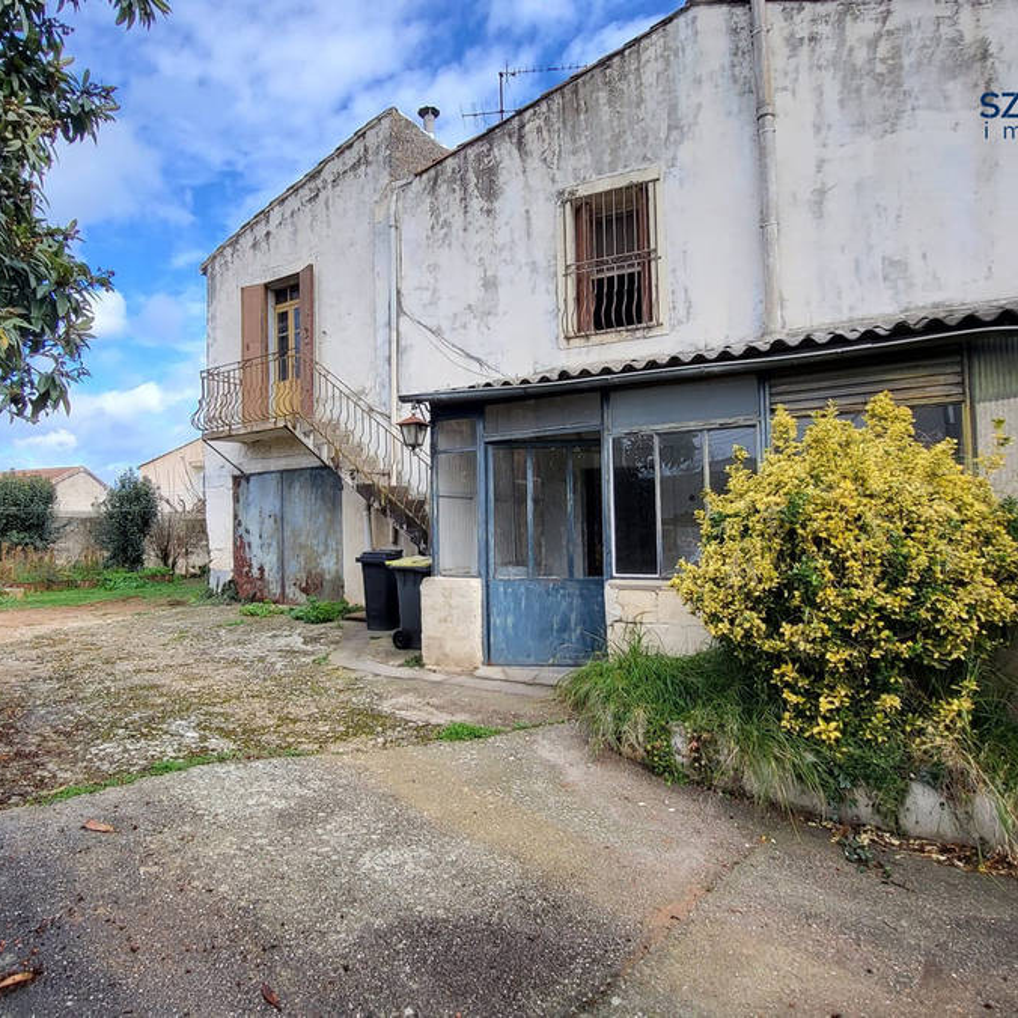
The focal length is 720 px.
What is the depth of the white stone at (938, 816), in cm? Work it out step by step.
Edge pixels: (898, 823), (963, 823)
Physical size ≈ 30.0 cm
Size in pixels = 963 − 898 = 65 px
Distance from the camera = focal length × physical size ÷ size in pixels = 720 × 30.0 ÷ 65 = 332.3 cm
